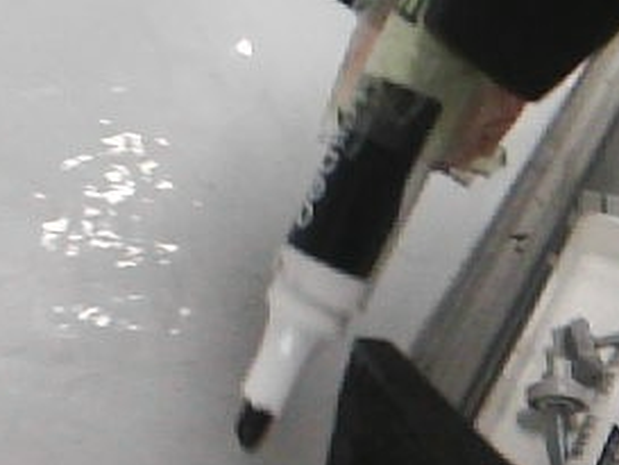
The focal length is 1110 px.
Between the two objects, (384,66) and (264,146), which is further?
(264,146)

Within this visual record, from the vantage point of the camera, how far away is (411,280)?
328mm

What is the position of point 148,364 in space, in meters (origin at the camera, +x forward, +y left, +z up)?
(0.267, 0.038, -0.031)

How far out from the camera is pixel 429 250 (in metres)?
0.336

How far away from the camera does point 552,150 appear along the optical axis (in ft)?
1.258

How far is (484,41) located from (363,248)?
0.032 metres

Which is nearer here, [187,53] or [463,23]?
[463,23]

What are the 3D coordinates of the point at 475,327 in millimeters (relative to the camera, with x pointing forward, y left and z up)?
(330, -46, -26)

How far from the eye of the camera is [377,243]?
159 mm

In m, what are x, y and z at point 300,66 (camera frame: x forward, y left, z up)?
(0.329, 0.002, 0.049)

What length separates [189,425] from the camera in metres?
0.269

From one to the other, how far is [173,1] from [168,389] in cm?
10.9

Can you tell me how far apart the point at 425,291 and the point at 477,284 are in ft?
0.062

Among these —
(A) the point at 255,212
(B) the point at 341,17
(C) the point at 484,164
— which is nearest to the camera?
(C) the point at 484,164

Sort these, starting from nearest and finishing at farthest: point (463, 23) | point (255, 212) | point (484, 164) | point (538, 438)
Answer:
point (463, 23) → point (484, 164) → point (255, 212) → point (538, 438)

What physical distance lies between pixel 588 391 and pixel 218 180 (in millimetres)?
270

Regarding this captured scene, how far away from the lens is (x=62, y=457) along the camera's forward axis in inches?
9.70

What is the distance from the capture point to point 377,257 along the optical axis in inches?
6.32

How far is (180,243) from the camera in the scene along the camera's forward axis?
0.283 meters

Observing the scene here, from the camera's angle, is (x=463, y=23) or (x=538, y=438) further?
(x=538, y=438)

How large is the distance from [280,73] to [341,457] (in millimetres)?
219

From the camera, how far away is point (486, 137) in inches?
6.41

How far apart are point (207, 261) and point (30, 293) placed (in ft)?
0.167
